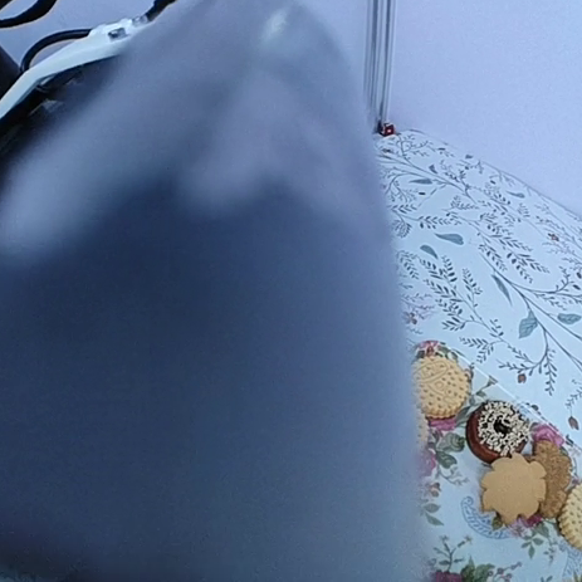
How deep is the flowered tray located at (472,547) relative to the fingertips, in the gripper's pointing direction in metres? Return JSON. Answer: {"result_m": 0.041}
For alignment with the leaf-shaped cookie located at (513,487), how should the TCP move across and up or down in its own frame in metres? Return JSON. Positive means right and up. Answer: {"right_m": 0.167, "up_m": -0.110}
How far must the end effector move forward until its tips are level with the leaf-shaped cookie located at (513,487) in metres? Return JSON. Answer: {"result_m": 0.062}
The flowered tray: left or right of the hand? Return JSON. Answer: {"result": "right"}
